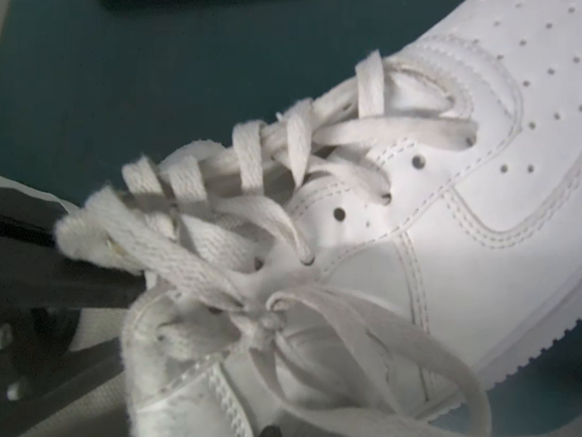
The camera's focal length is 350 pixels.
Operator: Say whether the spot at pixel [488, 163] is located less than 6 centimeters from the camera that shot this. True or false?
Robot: False
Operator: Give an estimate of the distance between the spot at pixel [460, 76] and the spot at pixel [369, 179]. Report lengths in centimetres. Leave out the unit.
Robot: 4.2
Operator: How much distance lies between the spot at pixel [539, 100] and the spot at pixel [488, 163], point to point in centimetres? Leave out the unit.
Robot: 2.4
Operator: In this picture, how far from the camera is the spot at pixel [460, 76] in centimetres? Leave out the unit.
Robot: 10.8
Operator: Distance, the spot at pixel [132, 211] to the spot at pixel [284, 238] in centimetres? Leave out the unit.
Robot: 4.4
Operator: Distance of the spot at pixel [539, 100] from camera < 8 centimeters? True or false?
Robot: False
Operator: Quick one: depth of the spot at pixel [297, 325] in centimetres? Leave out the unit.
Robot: 9.6
